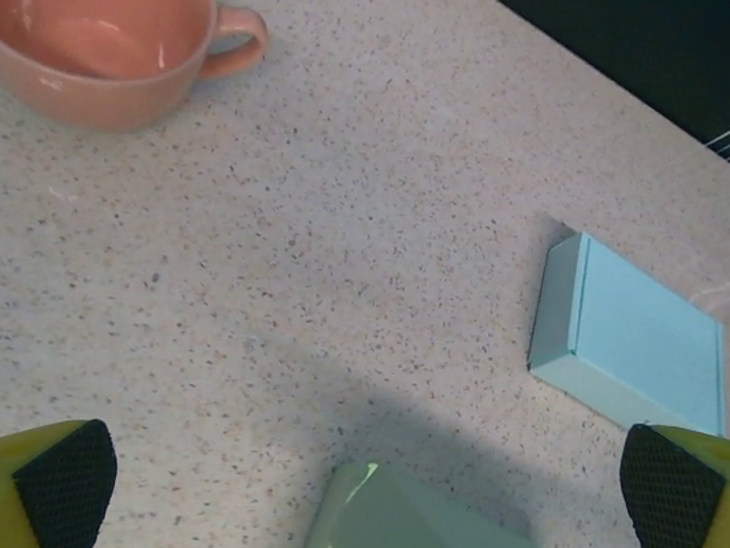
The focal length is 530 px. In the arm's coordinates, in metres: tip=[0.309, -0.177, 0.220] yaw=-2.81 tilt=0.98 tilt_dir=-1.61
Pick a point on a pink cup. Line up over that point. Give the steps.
Pink cup: pixel (79, 17)
Where the gripper would land: (171, 472)
Error right in the picture ≈ -0.088 m
Error up in the picture ≈ 0.236 m
Picture right, in the arm's axes = (cos(yaw), sin(yaw)) = (cos(-2.81), sin(-2.81)) = (-0.946, -0.326)
Picture up, in the arm's axes = (-sin(yaw), cos(yaw)) = (0.326, -0.946)
Move = error right * picture right + error up * picture up = -0.088 * (-0.946, -0.326) + 0.236 * (0.326, -0.946) = (0.160, -0.195) m
Goal = tip + move = (0.309, -0.177) + (0.160, -0.195) = (0.469, -0.372) m
Length of the move = sqrt(0.160^2 + (-0.195)^2) = 0.252 m
Lined up already (within 0.02 m)? 0.252 >= 0.02, so no
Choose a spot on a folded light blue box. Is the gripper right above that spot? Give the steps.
Folded light blue box: pixel (633, 339)
Where the gripper would land: (171, 472)
Error right in the picture ≈ 0.300 m
Error up in the picture ≈ 0.091 m
Picture right, in the arm's axes = (cos(yaw), sin(yaw)) = (cos(-2.81), sin(-2.81)) = (-0.946, -0.326)
Picture up, in the arm's axes = (-sin(yaw), cos(yaw)) = (0.326, -0.946)
Move = error right * picture right + error up * picture up = 0.300 * (-0.946, -0.326) + 0.091 * (0.326, -0.946) = (-0.254, -0.184) m
Goal = tip + move = (0.309, -0.177) + (-0.254, -0.184) = (0.055, -0.361) m
Length of the move = sqrt((-0.254)^2 + (-0.184)^2) = 0.314 m
Lined up (within 0.02 m)? 0.314 >= 0.02, so no
